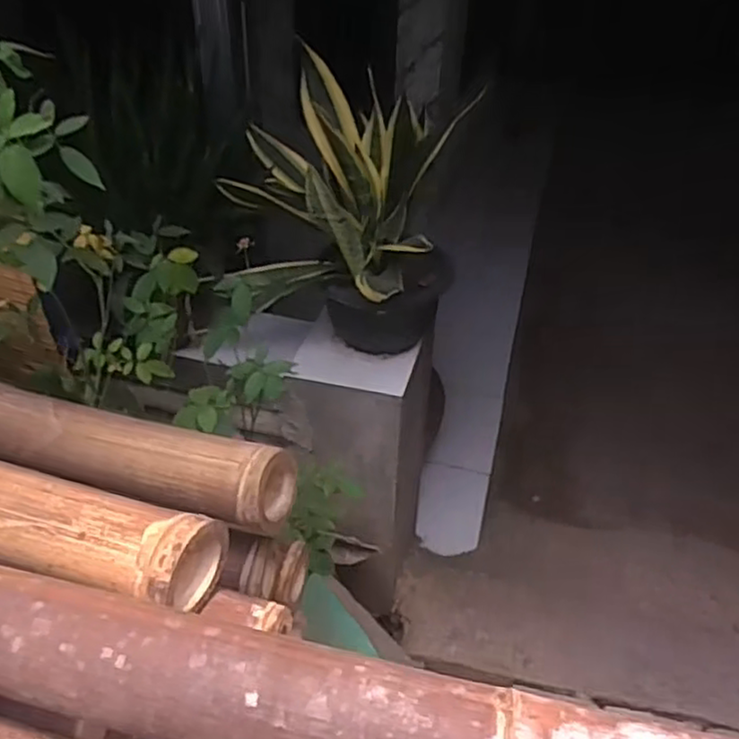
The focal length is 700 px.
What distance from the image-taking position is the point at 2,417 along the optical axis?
720 mm

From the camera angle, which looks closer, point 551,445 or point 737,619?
point 737,619

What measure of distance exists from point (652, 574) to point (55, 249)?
186.2cm

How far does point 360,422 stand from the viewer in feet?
4.533

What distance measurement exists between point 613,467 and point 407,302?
4.195ft

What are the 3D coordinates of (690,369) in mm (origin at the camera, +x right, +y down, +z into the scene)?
(1215, 2, 2643)

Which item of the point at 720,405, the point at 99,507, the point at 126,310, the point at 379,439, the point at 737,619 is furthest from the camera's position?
the point at 720,405

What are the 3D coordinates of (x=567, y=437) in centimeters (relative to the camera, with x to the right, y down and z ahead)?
(67.6, 23.1, 238.4)

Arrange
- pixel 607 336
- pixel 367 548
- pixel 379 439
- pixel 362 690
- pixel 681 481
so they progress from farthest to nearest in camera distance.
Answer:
pixel 607 336, pixel 681 481, pixel 367 548, pixel 379 439, pixel 362 690

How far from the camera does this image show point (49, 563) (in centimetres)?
51.7

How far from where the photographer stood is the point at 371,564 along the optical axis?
61.81 inches

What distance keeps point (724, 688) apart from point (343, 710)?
1638 mm

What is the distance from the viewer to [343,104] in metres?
1.211

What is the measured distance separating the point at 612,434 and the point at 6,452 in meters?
2.073

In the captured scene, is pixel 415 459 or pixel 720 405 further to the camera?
pixel 720 405

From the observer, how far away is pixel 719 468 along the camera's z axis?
2257 mm

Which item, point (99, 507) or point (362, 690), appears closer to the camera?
point (362, 690)

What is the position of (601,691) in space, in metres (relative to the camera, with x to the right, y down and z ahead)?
(0.515, 0.716, 1.549)

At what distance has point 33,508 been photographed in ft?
1.762

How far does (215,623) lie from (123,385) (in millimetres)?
835

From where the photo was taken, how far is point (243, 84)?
1.468m

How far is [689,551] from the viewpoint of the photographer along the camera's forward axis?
2.027 metres

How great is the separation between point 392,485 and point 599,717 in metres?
1.060
